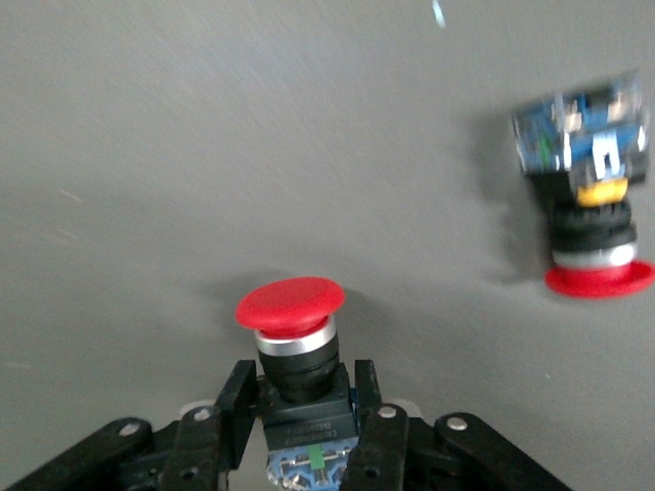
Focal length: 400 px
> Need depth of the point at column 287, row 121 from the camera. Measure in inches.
6.6 in
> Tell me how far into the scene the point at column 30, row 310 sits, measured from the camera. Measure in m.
0.181 m
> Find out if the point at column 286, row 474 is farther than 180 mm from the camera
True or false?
False
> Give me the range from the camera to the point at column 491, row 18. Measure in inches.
6.3 in
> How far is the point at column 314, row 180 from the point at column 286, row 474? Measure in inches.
4.5 in
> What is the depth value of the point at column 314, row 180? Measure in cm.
17.2 cm
